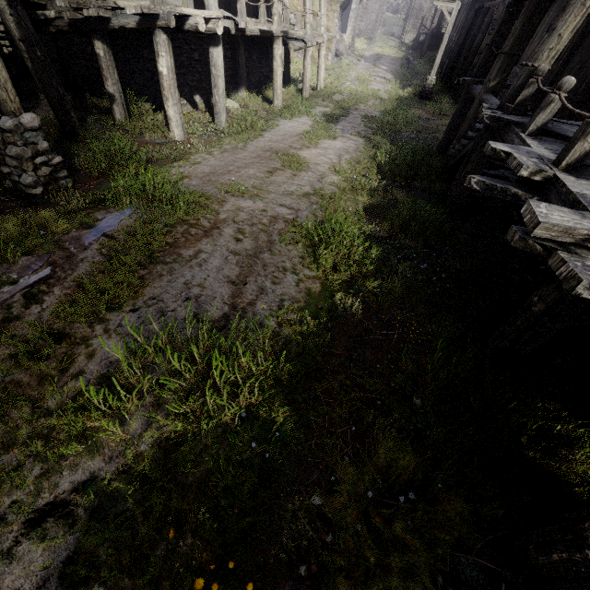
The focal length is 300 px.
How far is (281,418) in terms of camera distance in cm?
289

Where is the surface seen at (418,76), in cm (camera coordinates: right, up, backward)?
(1115, 1975, -2672)

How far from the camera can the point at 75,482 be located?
2217 mm

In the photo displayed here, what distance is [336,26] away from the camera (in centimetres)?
2394

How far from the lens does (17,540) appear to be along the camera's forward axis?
1.95m

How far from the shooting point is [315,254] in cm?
486

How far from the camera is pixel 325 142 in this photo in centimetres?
979

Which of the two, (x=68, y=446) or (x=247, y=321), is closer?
(x=68, y=446)

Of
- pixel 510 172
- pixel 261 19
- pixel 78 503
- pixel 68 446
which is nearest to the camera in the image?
pixel 78 503

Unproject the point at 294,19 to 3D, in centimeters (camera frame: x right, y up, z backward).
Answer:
(-4, 2226, -2386)

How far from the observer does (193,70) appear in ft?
36.9

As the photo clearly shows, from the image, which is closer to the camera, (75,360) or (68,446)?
(68,446)

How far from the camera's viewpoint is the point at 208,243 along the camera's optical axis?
4586 millimetres

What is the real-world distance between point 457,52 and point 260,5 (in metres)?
21.3

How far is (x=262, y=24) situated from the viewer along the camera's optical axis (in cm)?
1038

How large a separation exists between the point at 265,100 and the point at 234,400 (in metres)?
16.2

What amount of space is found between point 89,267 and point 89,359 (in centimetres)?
154

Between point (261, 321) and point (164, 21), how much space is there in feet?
26.3

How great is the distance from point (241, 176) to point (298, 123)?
5884 millimetres

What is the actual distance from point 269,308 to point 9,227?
4.06 metres

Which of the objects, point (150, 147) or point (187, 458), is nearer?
point (187, 458)

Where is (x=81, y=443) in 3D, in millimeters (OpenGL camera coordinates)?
(-1748, -1219, -2416)

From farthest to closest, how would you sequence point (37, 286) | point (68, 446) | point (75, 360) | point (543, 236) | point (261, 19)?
point (261, 19) → point (37, 286) → point (75, 360) → point (543, 236) → point (68, 446)
